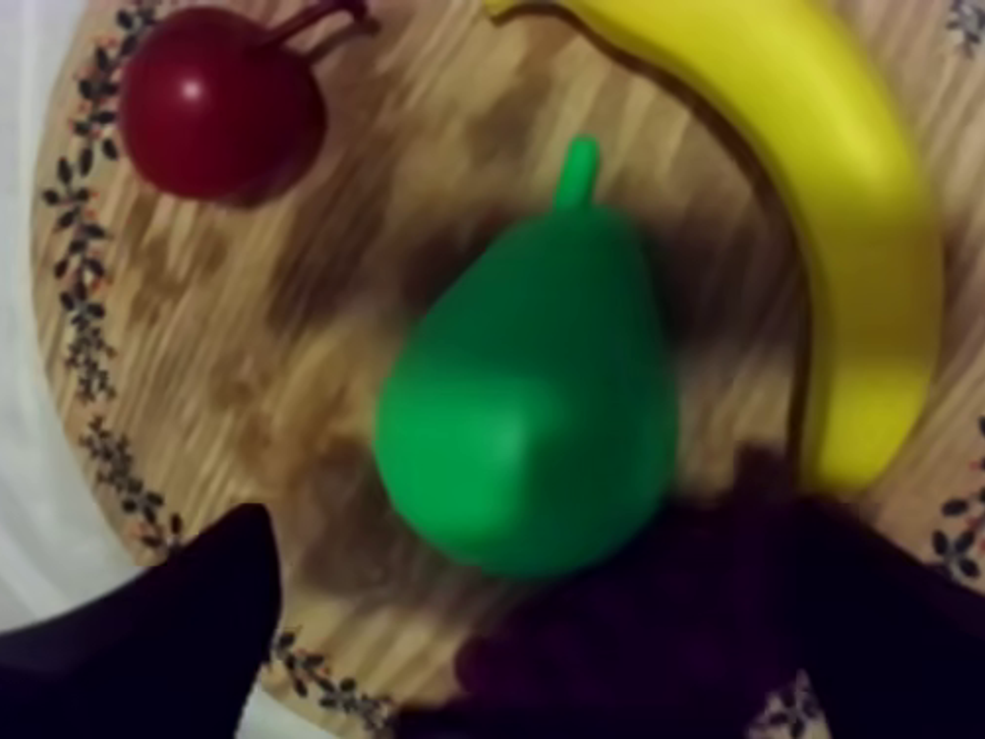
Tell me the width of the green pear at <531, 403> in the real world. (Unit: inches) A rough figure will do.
3 inches.
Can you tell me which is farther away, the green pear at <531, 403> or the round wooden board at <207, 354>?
The round wooden board.
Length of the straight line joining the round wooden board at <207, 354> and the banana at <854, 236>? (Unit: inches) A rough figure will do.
7 inches.
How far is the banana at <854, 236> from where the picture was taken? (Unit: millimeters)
147 millimeters.
